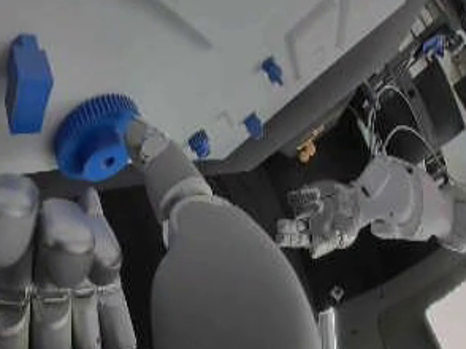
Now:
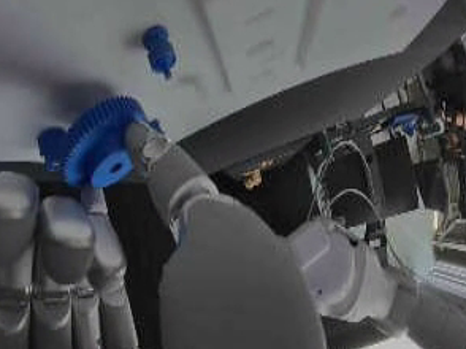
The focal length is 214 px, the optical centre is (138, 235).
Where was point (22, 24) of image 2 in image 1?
[218, 68]
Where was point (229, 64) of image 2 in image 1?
[300, 67]
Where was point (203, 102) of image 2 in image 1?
[282, 94]
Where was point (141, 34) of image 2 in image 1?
[262, 65]
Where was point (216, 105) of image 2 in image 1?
[288, 93]
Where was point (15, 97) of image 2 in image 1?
[193, 111]
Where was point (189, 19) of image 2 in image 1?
[283, 51]
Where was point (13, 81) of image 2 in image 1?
[198, 101]
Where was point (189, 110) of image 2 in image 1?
[273, 102]
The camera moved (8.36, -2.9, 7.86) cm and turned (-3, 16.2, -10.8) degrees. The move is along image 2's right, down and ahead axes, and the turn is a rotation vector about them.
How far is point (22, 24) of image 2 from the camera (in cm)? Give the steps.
Same point in image 1: (218, 68)
Lens distortion: too large to triangulate
Depth by eye ~ 6.1 cm
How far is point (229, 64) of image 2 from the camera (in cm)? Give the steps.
Same point in image 1: (300, 67)
Lens distortion: too large to triangulate
Depth by eye ~ 11.6 cm
